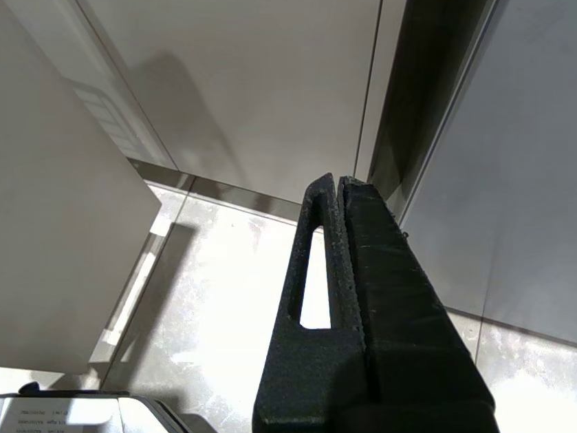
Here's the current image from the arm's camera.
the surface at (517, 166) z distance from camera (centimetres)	35.3
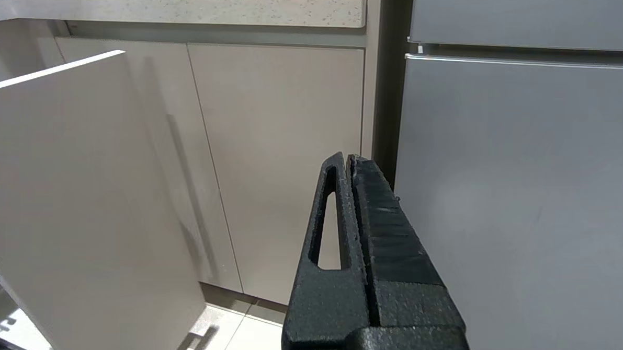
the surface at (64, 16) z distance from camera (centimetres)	63.3
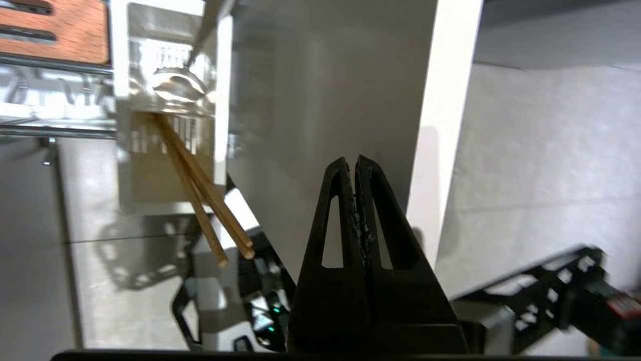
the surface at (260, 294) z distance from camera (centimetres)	83.0
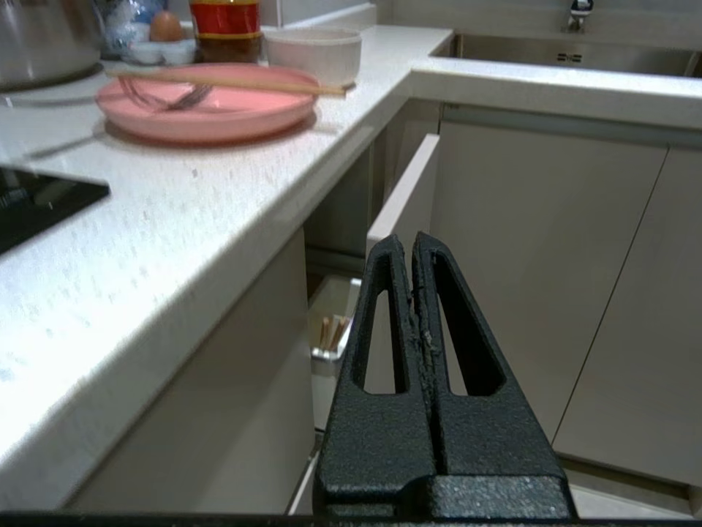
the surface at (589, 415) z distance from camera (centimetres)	95.1
